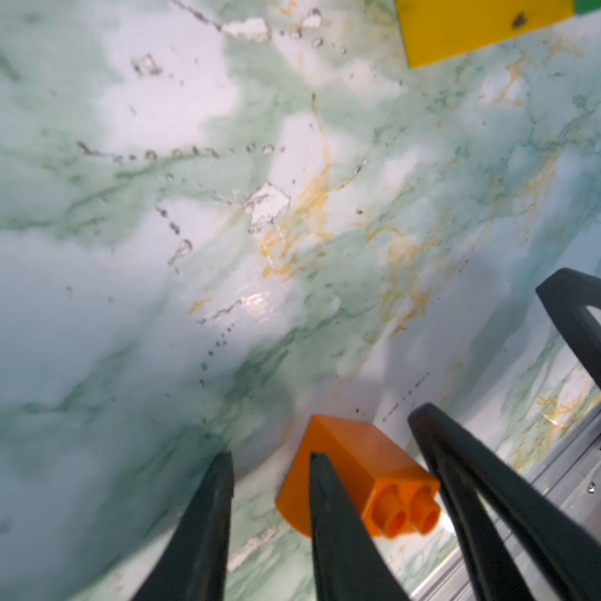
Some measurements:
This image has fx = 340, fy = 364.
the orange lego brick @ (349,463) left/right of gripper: right
